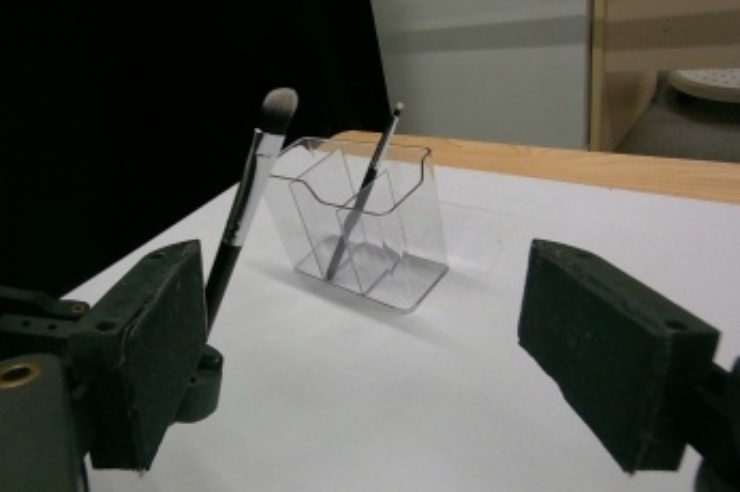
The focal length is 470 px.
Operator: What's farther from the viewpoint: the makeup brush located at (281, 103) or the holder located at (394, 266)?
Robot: the holder
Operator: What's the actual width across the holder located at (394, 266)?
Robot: Just about 129 millimetres.
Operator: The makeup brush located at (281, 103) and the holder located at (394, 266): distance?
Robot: Around 191 millimetres, point to point.
